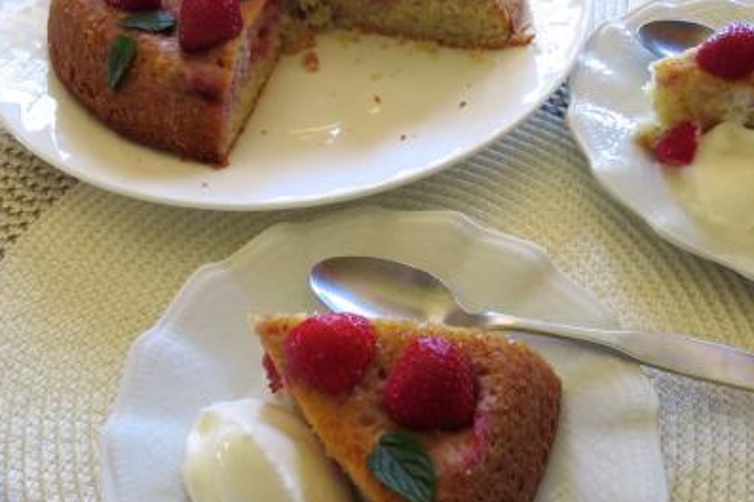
Query: How far from the camera would you say the strawberry at (432, 386) is (centimetres)?
Result: 43.4
Query: Taking depth into account, what's the distance between the white plate at (302, 105) and the strawberry at (432, 386) (centimetres)?
Result: 19.2
Query: Determine the distance from the cake at (443, 426) to the metal spoon at (443, 307). Answer in centimetres.
Result: 6.0
Query: Quick one: depth of the cake at (443, 426) (centimetres)?
Result: 43.9
